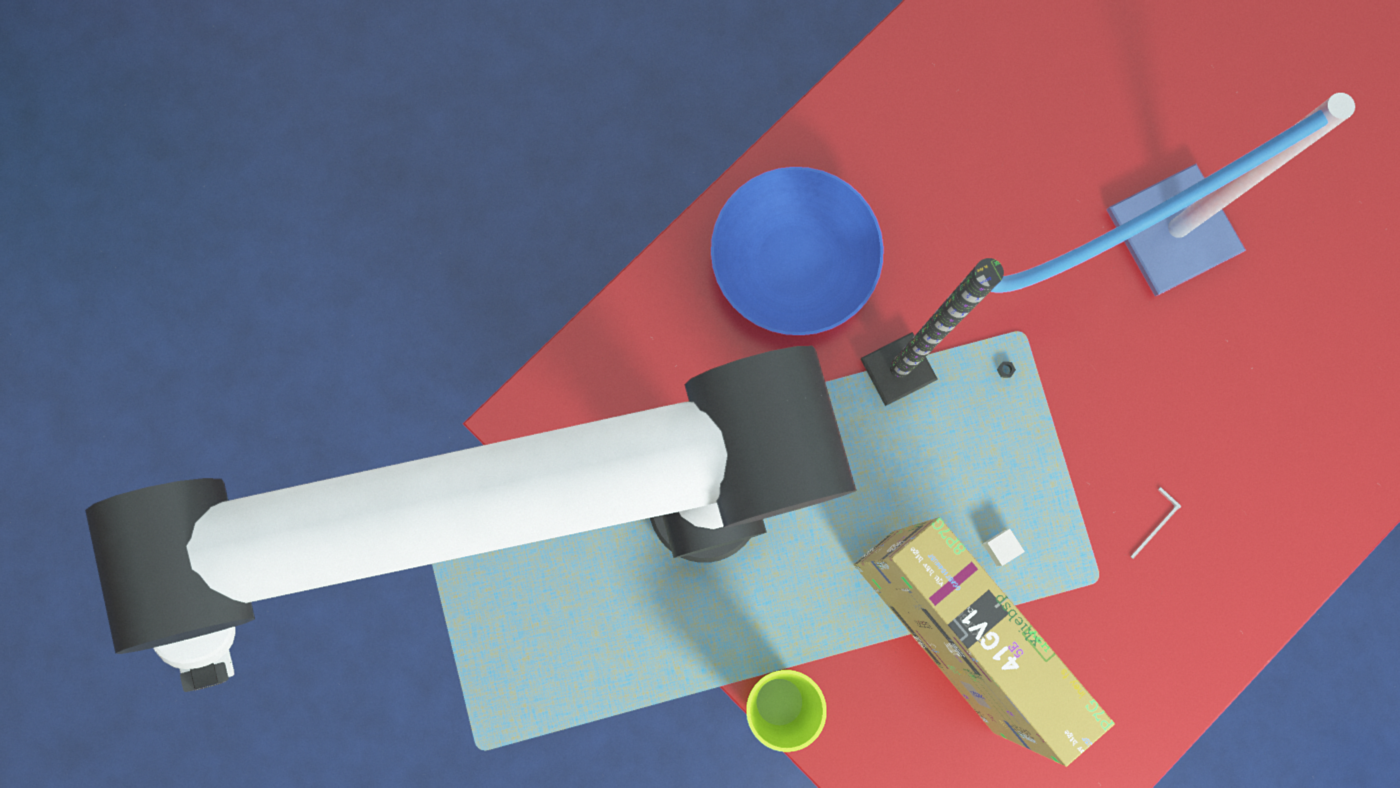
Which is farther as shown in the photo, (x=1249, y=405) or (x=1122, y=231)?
(x=1249, y=405)

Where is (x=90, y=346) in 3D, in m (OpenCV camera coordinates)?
(-1.002, -0.078, 2.275)

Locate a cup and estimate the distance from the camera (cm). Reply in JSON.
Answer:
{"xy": [786, 710], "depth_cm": 140.1}

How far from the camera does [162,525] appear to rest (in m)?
0.865

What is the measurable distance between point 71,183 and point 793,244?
56.68 inches

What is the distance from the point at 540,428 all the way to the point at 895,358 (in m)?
0.374

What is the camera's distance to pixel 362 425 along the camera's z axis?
2.260 m

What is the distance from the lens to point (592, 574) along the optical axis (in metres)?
1.421

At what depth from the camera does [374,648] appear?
220.9cm

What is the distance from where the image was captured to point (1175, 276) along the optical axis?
145.4 cm

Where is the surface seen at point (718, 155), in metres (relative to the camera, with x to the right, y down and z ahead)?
(0.031, -0.401, 2.329)

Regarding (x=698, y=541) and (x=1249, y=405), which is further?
(x=1249, y=405)

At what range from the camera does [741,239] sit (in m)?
1.462

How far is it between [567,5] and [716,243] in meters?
1.091

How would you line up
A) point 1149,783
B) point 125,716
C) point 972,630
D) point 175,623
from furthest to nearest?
point 125,716 > point 1149,783 > point 972,630 > point 175,623

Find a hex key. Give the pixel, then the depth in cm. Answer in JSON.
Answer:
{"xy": [1160, 524], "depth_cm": 143.0}

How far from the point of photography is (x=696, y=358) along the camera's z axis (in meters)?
1.456

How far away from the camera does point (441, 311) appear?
7.506 feet

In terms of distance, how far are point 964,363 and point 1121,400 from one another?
0.554ft
